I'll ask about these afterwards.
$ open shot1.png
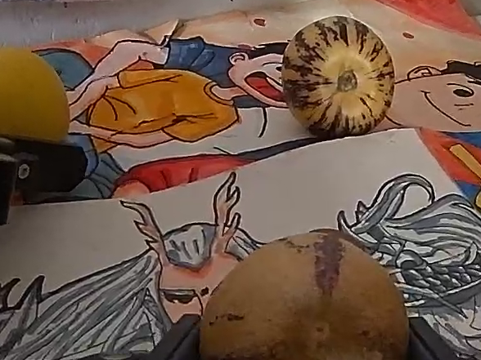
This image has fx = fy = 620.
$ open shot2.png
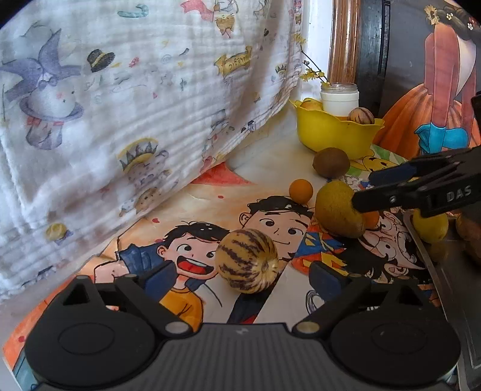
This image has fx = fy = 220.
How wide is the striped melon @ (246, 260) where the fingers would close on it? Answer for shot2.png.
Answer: 46 millimeters
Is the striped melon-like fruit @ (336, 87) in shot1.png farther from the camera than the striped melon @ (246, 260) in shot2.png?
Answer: yes
